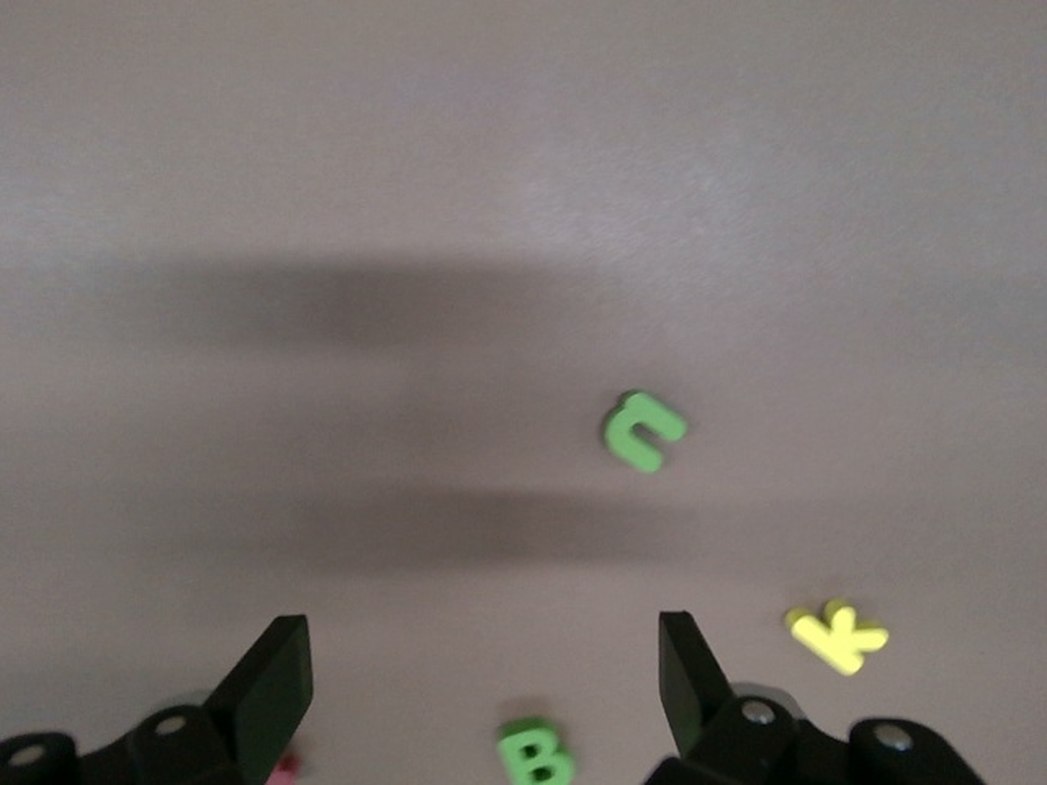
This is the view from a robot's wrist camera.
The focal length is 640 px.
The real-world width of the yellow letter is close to 31mm.
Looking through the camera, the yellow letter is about 240mm away.
